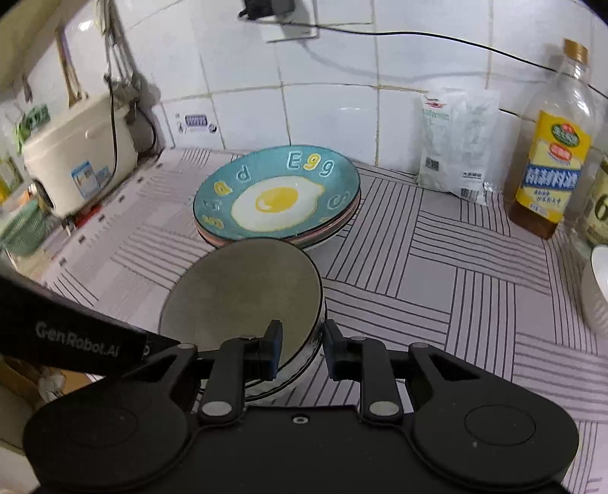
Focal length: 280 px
Compare pixel (468, 64) with the rice cooker: which one is closer to the camera?

Pixel (468, 64) is nearer the lens.

As seen in the photo, which lies farther from the camera: pixel (322, 25) or pixel (374, 365)?

It's pixel (322, 25).

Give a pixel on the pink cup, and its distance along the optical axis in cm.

I can't see the pink cup here.

Give a pixel on a white bag, and its distance along the optical axis in cm.

(456, 141), 29.5 centimetres

What is the distance between pixel (336, 395) and pixel (425, 307), measured point to point?

They're about 11.7 centimetres apart.

